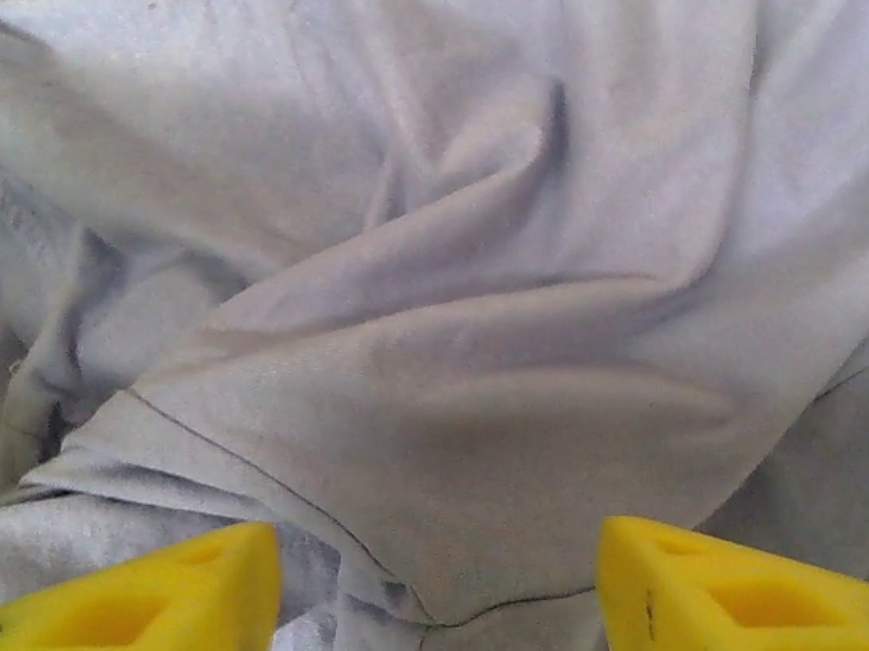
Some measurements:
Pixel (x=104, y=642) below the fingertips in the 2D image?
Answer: Yes.
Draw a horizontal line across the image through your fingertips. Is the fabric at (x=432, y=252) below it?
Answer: No.
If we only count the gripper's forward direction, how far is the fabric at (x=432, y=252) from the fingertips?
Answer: 81 millimetres from the fingertips.
